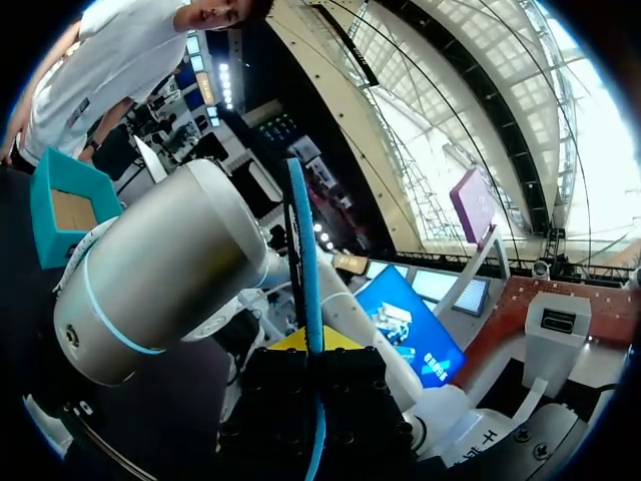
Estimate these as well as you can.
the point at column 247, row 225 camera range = 0.12 m
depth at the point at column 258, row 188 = 6.45 m
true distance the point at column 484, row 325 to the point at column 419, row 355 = 1.37 m
